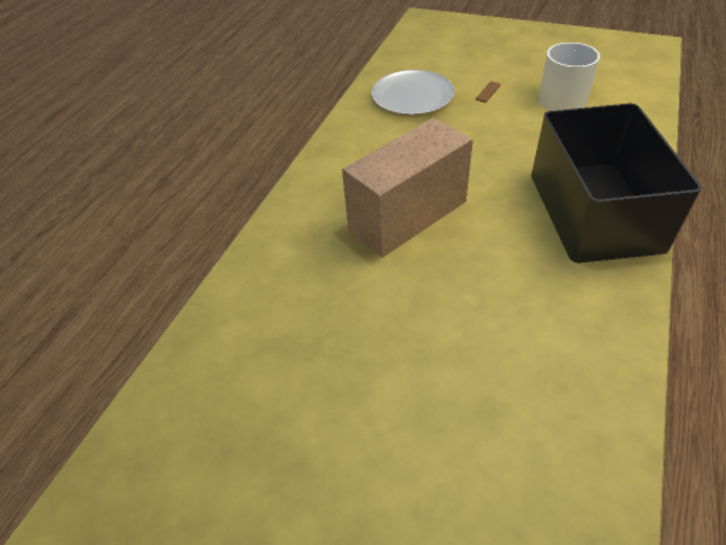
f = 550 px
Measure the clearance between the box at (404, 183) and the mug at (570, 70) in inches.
10.9 inches
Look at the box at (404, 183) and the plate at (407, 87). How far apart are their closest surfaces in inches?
6.5 inches
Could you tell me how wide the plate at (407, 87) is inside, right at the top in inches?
5.7 inches
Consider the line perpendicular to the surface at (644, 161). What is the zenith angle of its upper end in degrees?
90 deg
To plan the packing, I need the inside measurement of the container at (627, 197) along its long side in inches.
7.2 inches
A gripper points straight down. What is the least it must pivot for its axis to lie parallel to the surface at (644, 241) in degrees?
0 deg
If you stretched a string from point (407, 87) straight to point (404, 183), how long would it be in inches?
16.3 inches
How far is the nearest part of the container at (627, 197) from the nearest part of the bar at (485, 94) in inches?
8.0 inches
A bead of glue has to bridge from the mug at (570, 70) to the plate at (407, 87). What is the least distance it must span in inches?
5.8 inches
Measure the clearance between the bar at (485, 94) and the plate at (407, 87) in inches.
1.5 inches
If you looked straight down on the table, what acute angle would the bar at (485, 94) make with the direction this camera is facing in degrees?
36 deg
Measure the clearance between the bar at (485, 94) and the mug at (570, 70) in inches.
2.8 inches
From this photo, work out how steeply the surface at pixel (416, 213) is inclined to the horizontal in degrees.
90 deg
